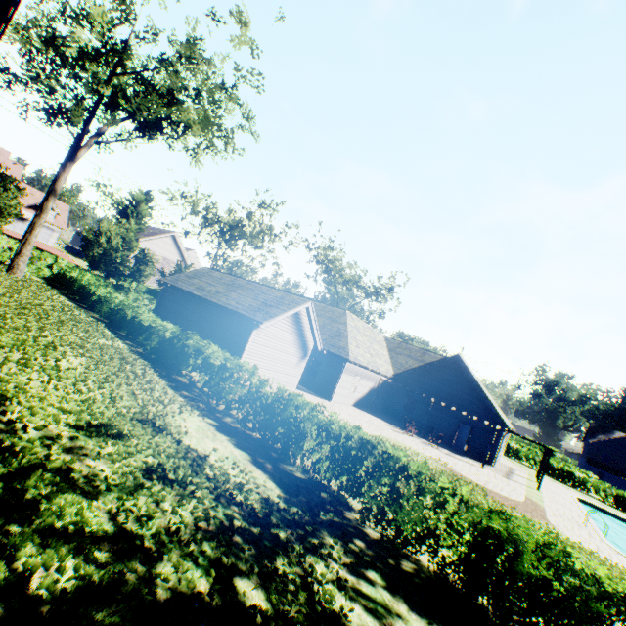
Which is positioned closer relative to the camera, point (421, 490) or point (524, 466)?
point (421, 490)

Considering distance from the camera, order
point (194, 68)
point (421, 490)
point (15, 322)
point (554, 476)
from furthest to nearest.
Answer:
point (554, 476)
point (194, 68)
point (15, 322)
point (421, 490)

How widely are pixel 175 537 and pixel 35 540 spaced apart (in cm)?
148

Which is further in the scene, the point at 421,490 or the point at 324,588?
the point at 421,490

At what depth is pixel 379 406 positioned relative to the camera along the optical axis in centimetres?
3055

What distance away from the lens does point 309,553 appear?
5.40 m

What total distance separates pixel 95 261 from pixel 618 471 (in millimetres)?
88620

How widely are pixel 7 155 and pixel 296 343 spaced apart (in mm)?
55526

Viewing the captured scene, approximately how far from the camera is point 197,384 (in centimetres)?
1218

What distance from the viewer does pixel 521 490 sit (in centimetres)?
2038

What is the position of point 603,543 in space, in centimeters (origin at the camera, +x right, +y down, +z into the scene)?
(1444, 1143, 1553)

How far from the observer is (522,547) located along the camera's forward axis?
563 centimetres

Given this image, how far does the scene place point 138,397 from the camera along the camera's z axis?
7.85 m

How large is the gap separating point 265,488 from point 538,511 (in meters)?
17.4

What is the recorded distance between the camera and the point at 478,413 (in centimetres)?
2658

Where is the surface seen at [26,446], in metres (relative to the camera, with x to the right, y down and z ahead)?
(-3.52, 1.64, 3.86)

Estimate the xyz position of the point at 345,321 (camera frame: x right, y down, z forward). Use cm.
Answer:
(304, 77, 2906)

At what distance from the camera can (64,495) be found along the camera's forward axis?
3.52 m

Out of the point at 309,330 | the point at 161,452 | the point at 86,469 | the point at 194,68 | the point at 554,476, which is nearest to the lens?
the point at 86,469

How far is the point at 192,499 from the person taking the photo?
4.82 meters

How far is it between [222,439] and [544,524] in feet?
51.1

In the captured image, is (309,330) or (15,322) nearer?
(15,322)

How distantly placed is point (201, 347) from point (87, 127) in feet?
62.9
